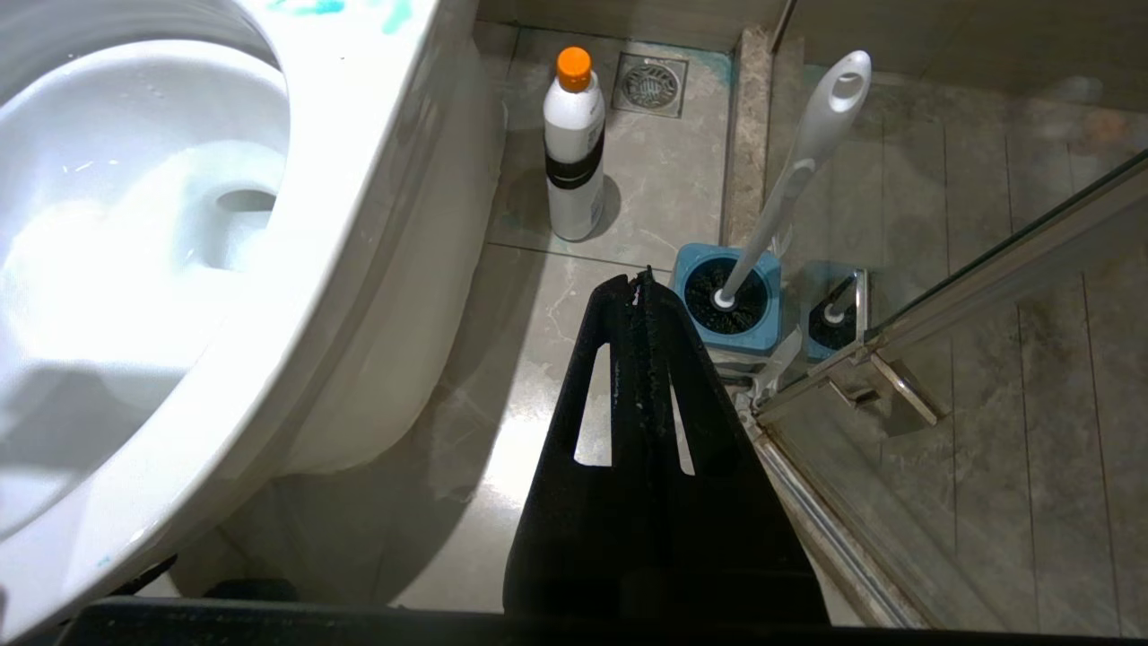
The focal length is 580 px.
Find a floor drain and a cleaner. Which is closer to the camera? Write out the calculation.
Floor drain: at (651, 84), depth ≈ 84.2 cm
Cleaner: at (575, 144), depth ≈ 56.7 cm
Comparison: 56.7 < 84.2
Closer: cleaner
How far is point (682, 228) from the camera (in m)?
0.764
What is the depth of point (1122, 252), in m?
0.201
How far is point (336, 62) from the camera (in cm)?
34.3
